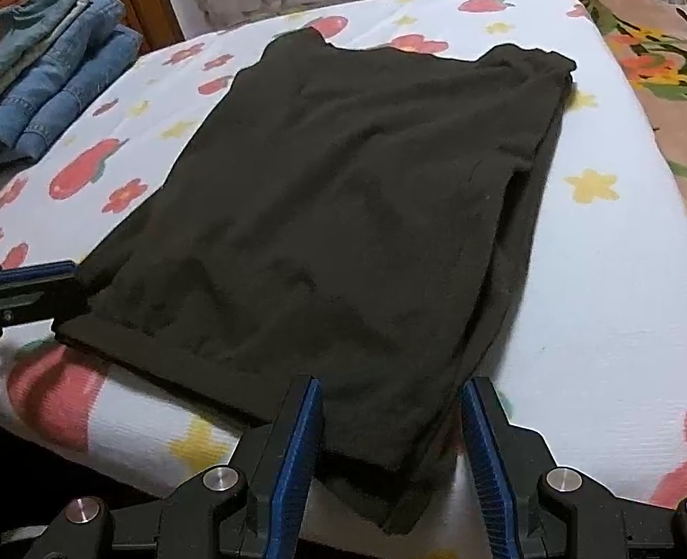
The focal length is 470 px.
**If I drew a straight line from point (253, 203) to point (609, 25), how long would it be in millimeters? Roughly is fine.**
1157

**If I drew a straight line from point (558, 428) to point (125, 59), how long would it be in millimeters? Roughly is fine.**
615

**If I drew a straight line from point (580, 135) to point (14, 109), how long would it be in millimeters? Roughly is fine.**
503

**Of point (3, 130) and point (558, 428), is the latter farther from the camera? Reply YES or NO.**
NO

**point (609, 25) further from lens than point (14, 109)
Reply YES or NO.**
YES

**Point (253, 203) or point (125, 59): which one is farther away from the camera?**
point (125, 59)

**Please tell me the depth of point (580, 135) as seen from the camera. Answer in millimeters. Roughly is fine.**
208

